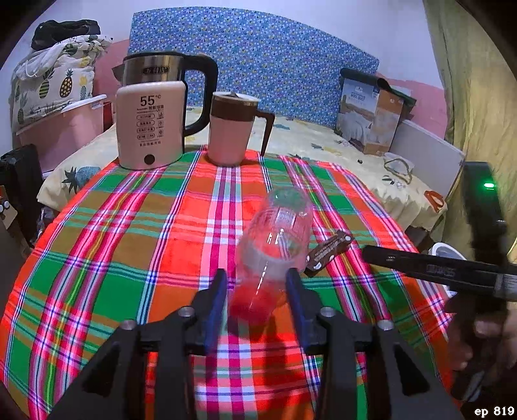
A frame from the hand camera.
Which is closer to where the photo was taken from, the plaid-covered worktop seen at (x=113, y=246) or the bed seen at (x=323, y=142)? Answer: Going with the plaid-covered worktop.
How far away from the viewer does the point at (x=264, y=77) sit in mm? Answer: 1107 mm.
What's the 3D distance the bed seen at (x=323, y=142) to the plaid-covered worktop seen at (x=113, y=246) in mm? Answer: roughly 1126 mm
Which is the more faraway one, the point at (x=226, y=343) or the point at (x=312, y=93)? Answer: Looks like the point at (x=312, y=93).
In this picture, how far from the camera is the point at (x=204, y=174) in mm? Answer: I'd estimate 318 mm.
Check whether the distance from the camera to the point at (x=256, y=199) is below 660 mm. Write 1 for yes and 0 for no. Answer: 1
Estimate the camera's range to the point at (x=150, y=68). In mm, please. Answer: Roughly 214 mm from the viewpoint.
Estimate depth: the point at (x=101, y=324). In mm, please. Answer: 108 mm or so.
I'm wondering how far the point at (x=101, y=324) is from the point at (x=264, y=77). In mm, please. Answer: 1483 mm
